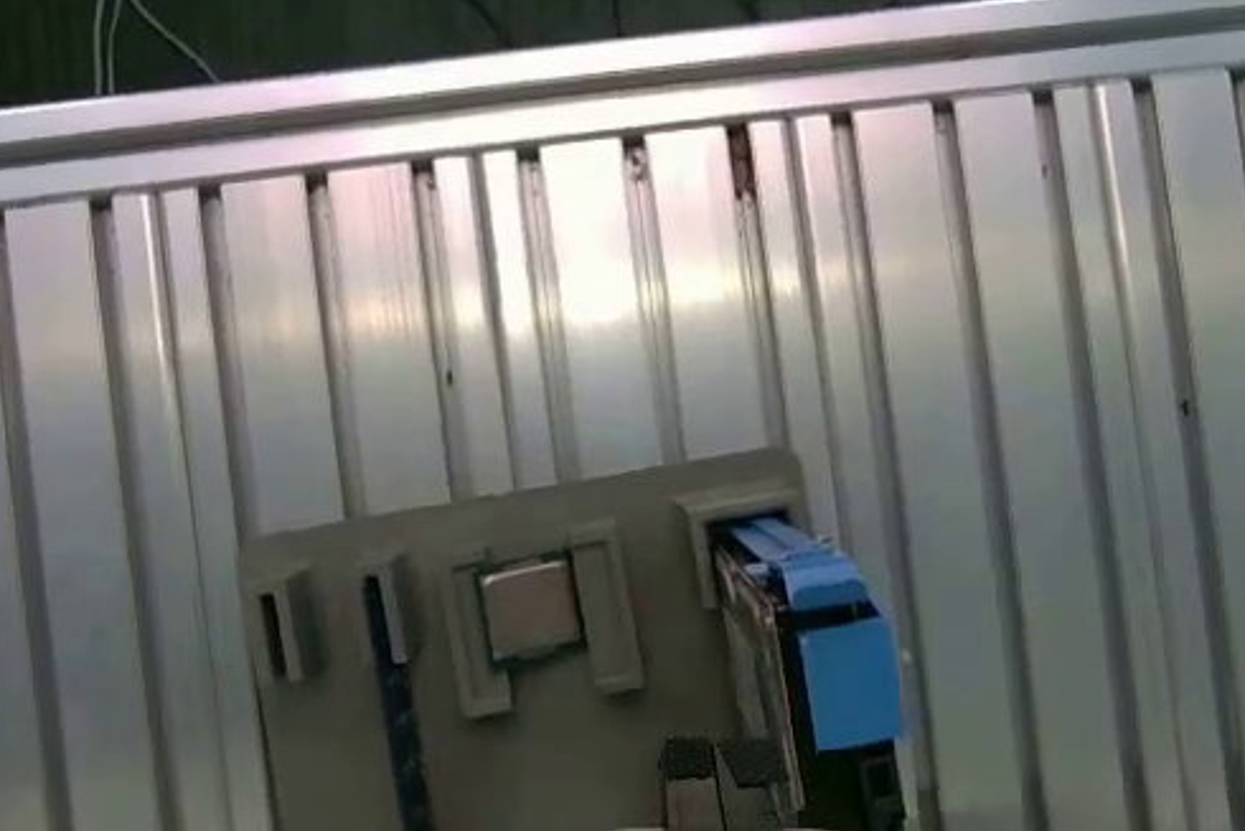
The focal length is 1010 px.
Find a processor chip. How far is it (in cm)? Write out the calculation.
Location: (524, 608)
Edge pixels: (522, 564), (538, 659)
Span in the image = √((538 - 522)² + (659 - 564)²) = 96 px
True span ≈ 3.4 cm
Depth = focal length · true span / span in the image = 1010 · 3.4 / 96 = 35.8 cm
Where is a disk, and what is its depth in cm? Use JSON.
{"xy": [806, 626], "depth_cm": 21.9}
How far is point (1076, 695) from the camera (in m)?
0.38
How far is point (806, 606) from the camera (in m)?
0.22
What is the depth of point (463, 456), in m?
0.38
